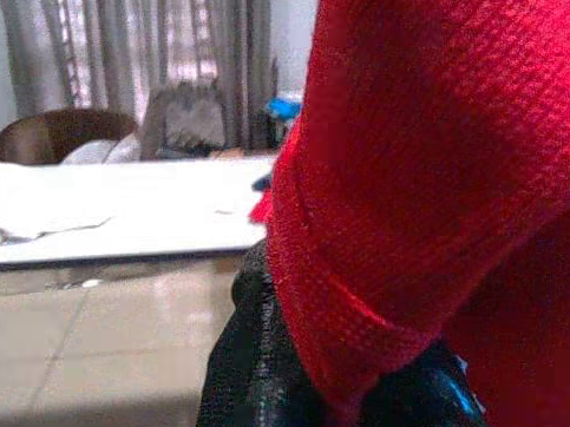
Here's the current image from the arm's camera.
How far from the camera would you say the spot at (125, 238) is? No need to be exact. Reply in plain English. The spot at (125, 238) has a depth from the camera of 78 cm.
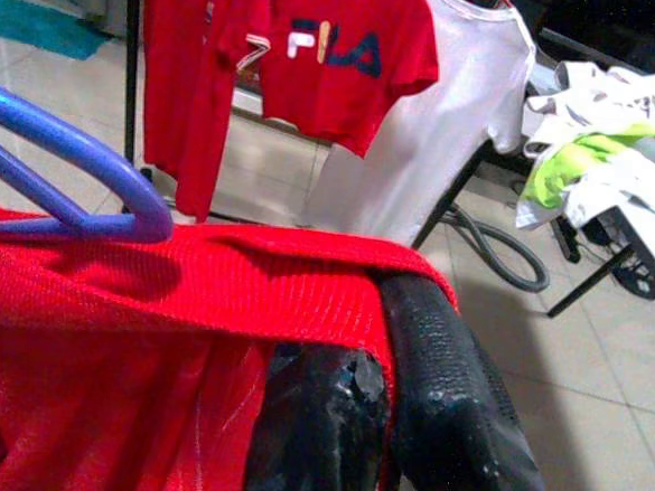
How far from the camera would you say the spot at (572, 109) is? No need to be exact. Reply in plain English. The spot at (572, 109) has a depth from the camera of 73 cm.
